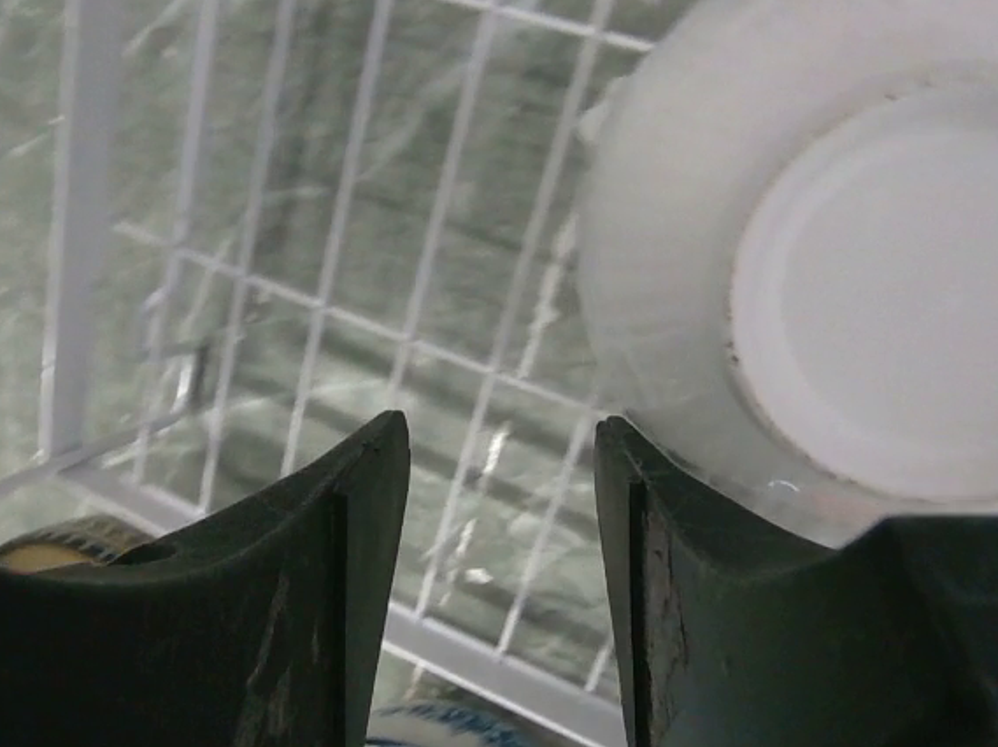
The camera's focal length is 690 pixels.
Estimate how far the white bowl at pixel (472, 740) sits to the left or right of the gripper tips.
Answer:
0.5 inches to the left.
